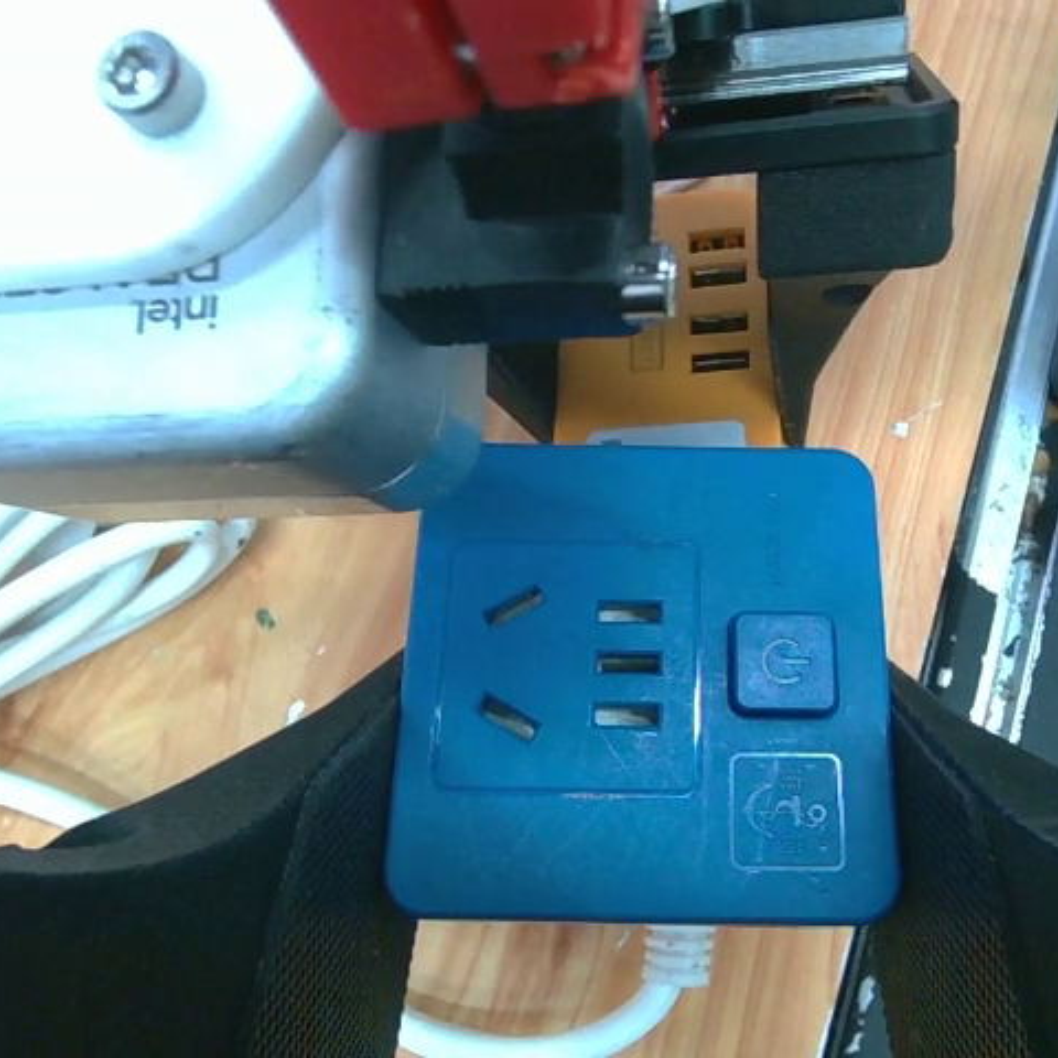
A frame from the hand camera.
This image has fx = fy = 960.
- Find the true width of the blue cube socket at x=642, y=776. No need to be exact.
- 0.06 m
